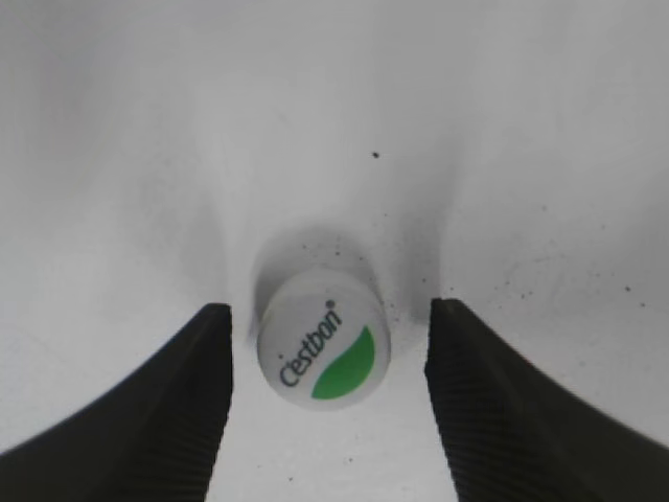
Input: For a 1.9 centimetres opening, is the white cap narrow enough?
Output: No
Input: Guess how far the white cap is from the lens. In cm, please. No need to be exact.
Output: 11 centimetres
